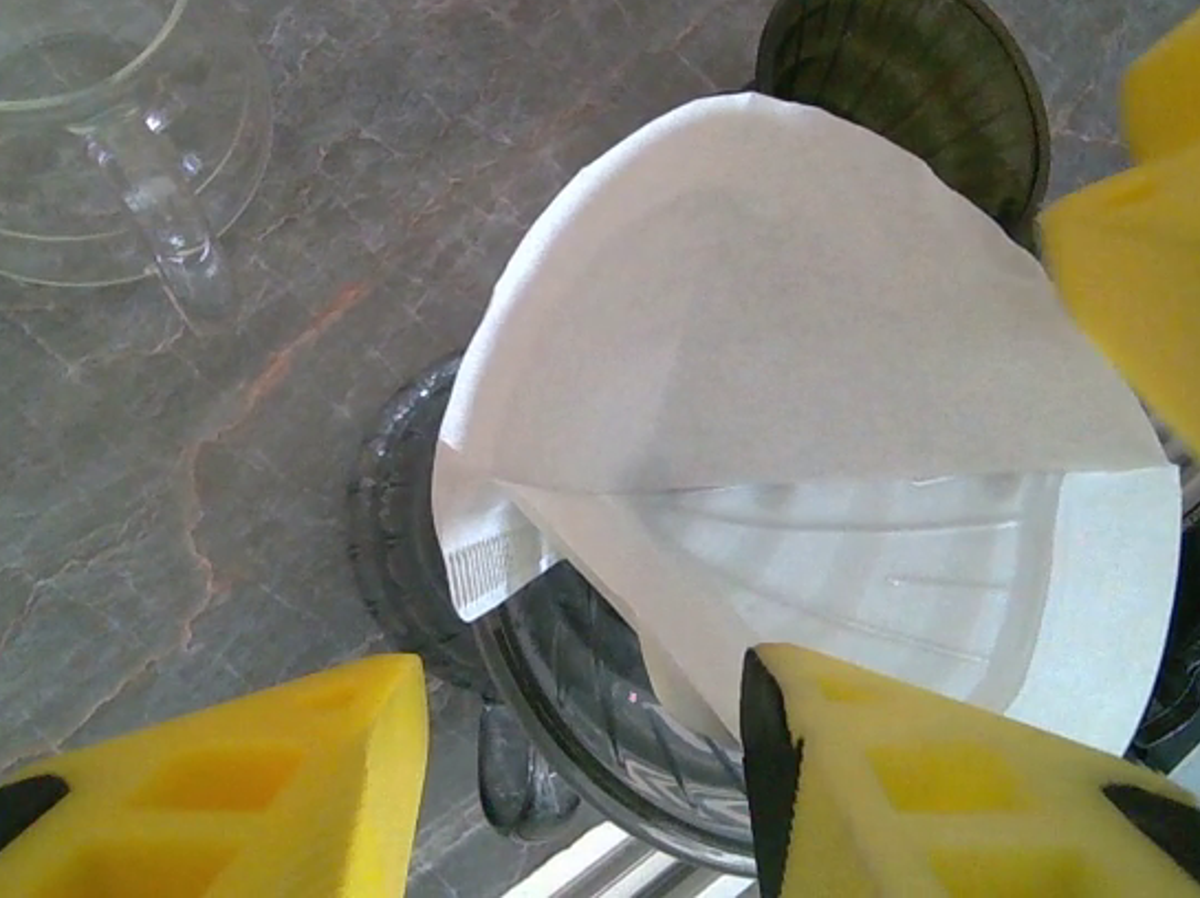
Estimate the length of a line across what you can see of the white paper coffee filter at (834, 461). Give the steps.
Physical size: about 7.7 cm
Edges: (720, 720), (955, 191)
Size in the image = sqrt((955 - 720)^2 + (720 - 191)^2) = 579 px
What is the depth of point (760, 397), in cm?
16.0
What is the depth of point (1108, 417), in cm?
13.0
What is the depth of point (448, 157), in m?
0.30
